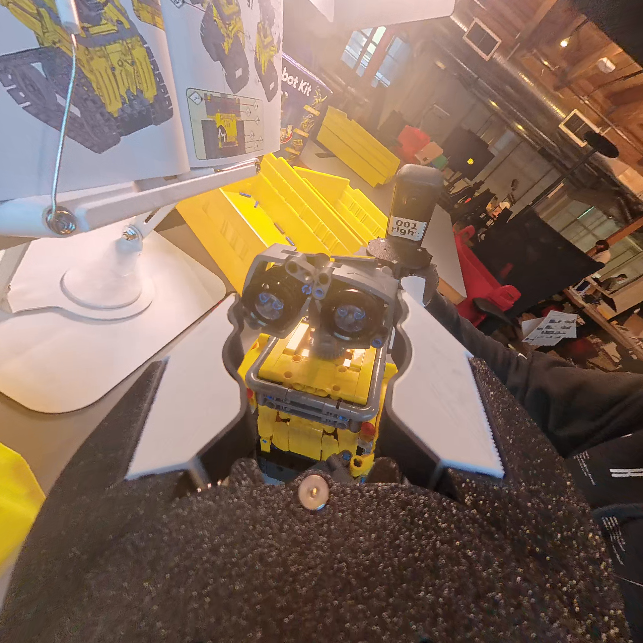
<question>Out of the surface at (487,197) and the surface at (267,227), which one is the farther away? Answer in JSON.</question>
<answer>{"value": "surface at (487,197)"}</answer>
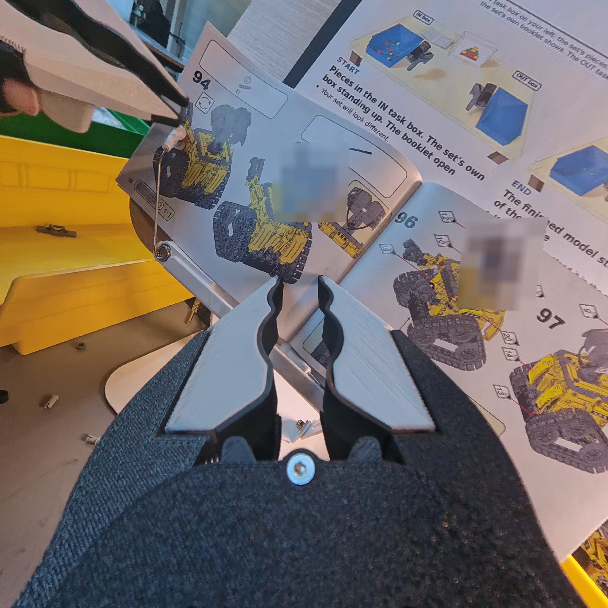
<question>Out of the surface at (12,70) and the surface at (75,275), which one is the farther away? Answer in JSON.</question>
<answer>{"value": "surface at (75,275)"}</answer>
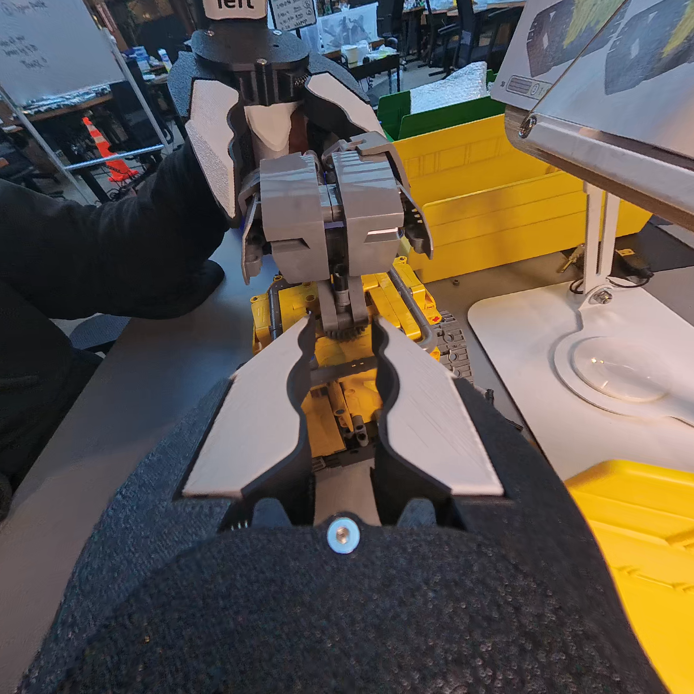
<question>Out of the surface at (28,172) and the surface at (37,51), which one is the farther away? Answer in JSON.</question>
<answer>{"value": "surface at (28,172)"}</answer>
